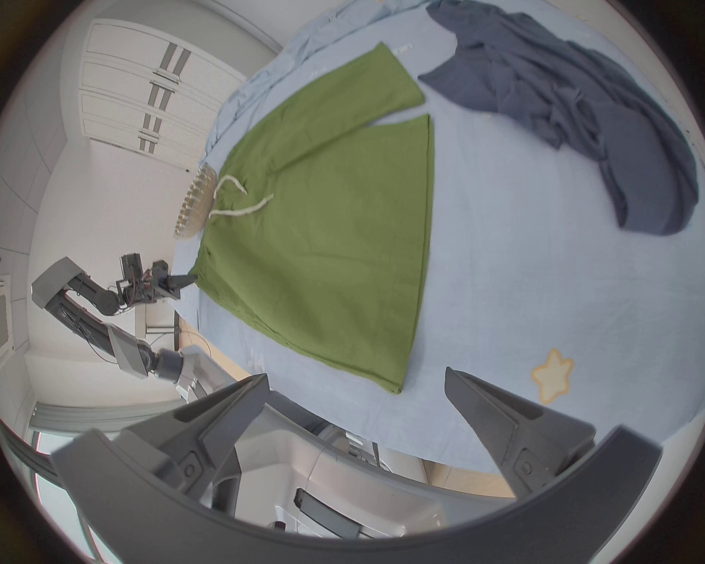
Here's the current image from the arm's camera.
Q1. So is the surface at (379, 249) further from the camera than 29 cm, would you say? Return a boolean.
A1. False

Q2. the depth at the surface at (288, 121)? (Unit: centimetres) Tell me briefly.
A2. The estimated depth of the surface at (288, 121) from the camera is 27.0 cm.

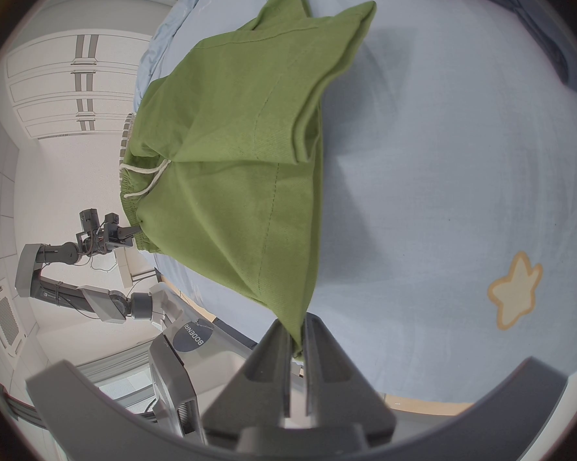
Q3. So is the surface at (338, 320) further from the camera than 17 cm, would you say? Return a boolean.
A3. False

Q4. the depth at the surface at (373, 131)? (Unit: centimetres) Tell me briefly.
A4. The estimated depth of the surface at (373, 131) from the camera is 7.0 cm.

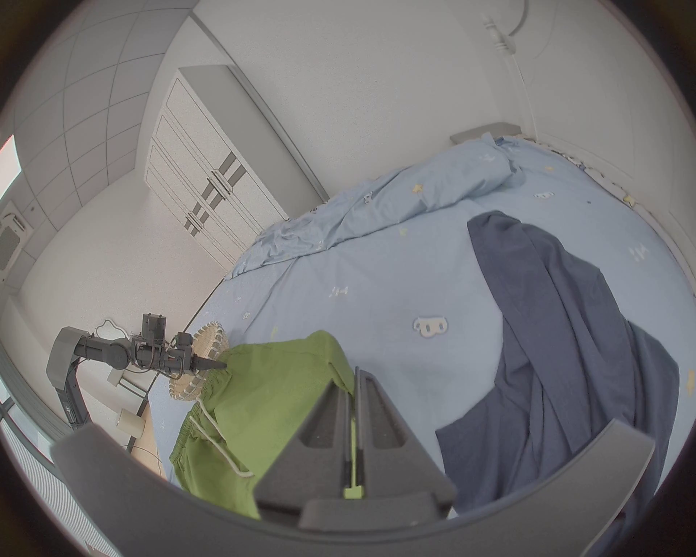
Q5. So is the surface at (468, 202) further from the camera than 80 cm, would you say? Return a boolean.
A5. False

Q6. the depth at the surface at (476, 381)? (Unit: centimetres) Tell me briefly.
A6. The estimated depth of the surface at (476, 381) from the camera is 17.6 cm.

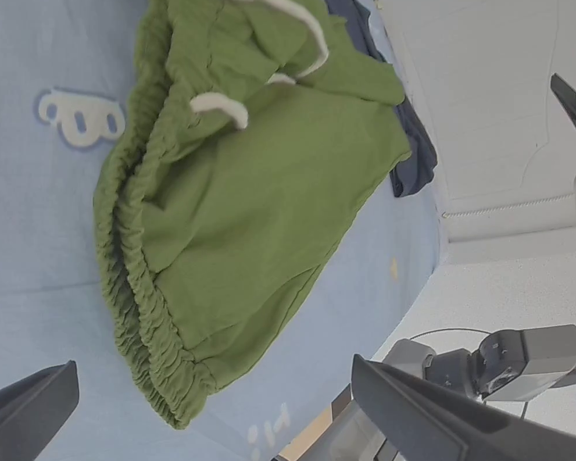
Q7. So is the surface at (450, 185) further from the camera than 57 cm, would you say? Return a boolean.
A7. True

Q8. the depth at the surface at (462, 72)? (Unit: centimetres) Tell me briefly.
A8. The estimated depth of the surface at (462, 72) from the camera is 73.0 cm.

